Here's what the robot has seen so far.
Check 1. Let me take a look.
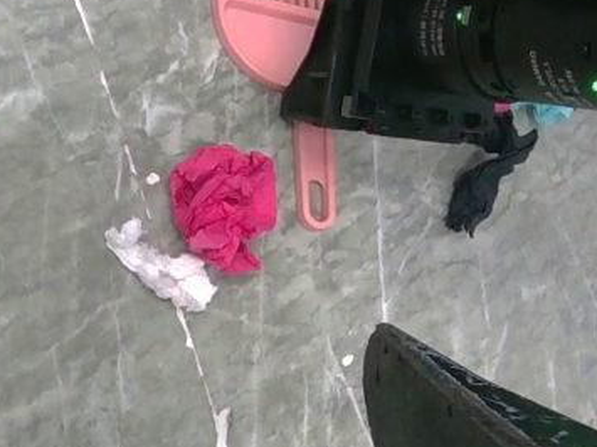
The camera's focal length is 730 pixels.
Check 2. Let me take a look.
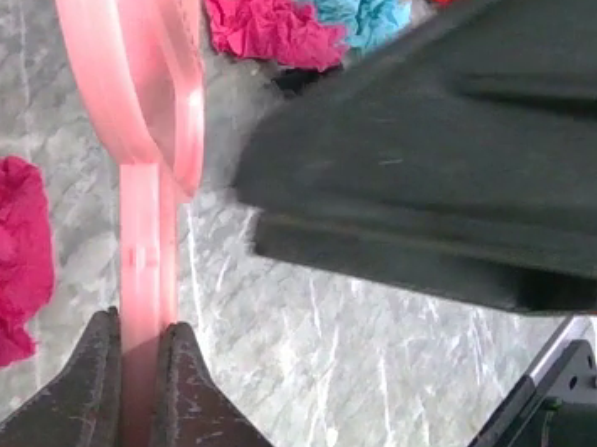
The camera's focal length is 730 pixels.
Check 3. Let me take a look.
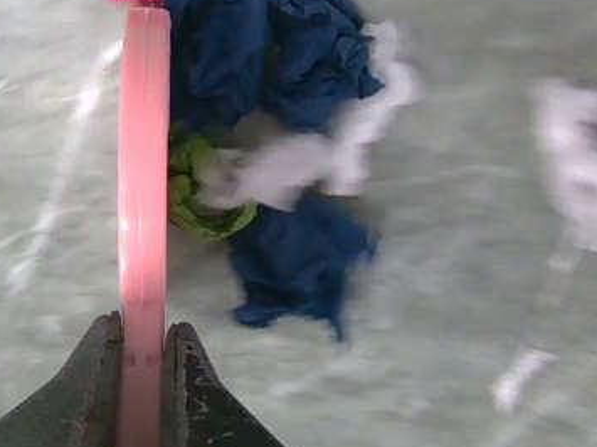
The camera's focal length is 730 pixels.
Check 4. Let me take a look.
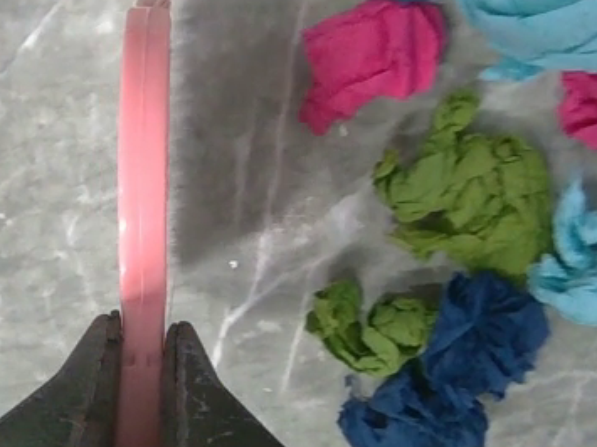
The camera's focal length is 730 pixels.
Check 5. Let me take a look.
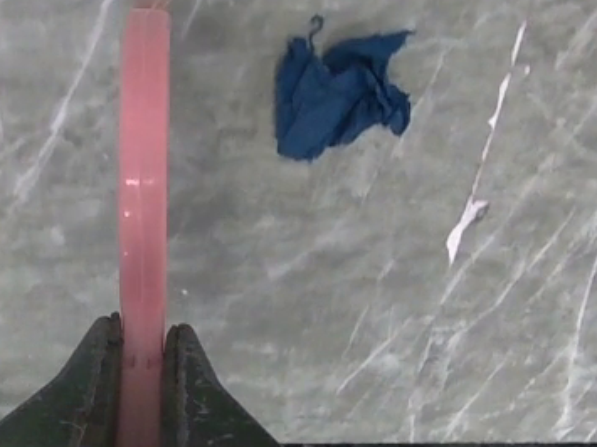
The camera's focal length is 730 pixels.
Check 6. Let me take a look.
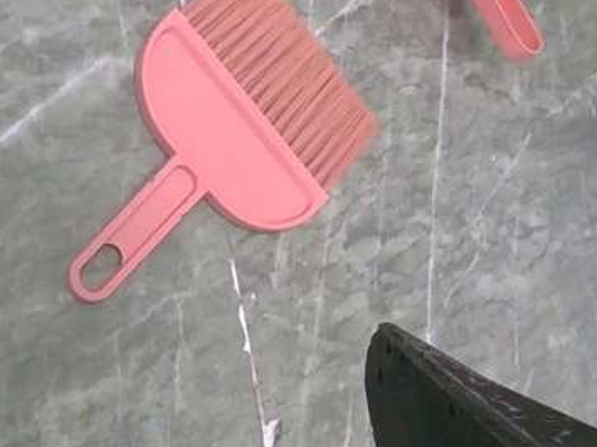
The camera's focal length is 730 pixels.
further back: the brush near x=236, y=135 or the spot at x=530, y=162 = The spot at x=530, y=162.
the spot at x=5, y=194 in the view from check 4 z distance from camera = 0.29m.
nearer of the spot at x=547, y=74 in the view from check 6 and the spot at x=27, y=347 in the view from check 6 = The spot at x=27, y=347 in the view from check 6.
